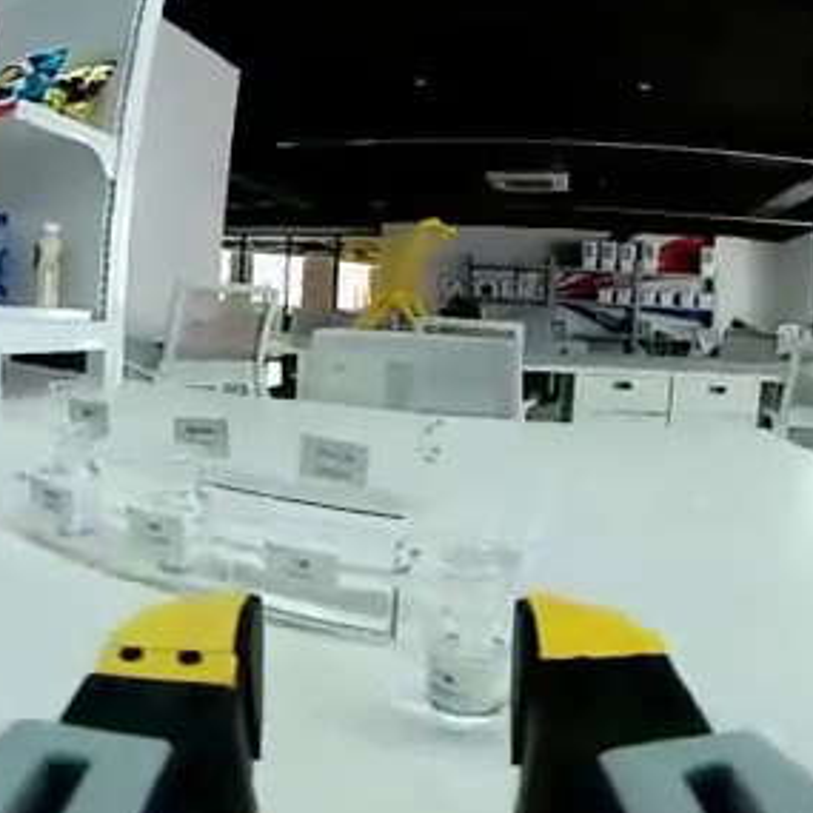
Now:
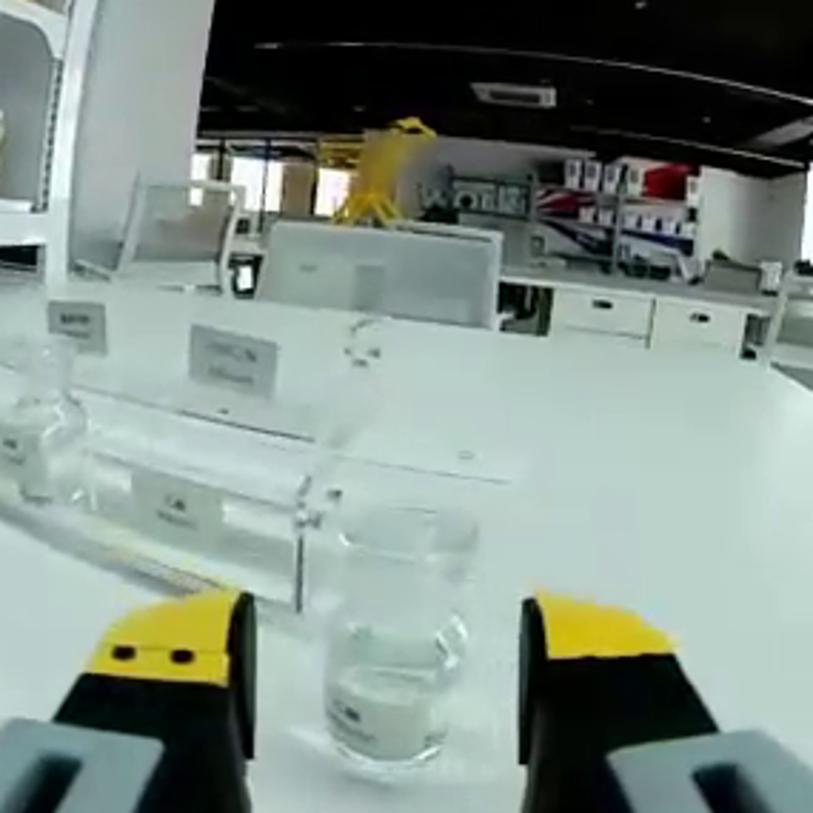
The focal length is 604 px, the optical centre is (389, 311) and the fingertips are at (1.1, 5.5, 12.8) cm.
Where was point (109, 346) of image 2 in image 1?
[231, 452]
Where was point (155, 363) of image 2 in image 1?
[266, 463]
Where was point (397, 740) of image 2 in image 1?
[481, 694]
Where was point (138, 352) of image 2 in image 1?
[257, 455]
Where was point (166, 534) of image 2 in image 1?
[293, 589]
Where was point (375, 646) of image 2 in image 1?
[461, 632]
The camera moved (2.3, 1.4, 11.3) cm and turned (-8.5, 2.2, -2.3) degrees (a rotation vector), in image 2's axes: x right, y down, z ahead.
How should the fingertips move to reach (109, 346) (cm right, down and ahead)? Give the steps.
Match in image 1: (231, 452)
Lens distortion: too large to triangulate
Estimated depth ≈ 30.5 cm
Right of the camera ≈ -15.3 cm
Down from the camera ≈ 1.9 cm
From the fingertips = (right, down, depth) - fingertips = (-15.3, 1.9, 30.5) - (1.1, 5.5, 12.8) = (-16.4, -3.6, 17.7) cm
Is that point where the fingertips would close? no
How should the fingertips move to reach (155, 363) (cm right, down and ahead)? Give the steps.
Match in image 1: (266, 463)
Lens distortion: too large to triangulate
Estimated depth ≈ 29.7 cm
Right of the camera ≈ -12.2 cm
Down from the camera ≈ 2.7 cm
From the fingertips = (right, down, depth) - fingertips = (-12.2, 2.7, 29.7) - (1.1, 5.5, 12.8) = (-13.3, -2.8, 16.9) cm
Is that point where the fingertips would close? no
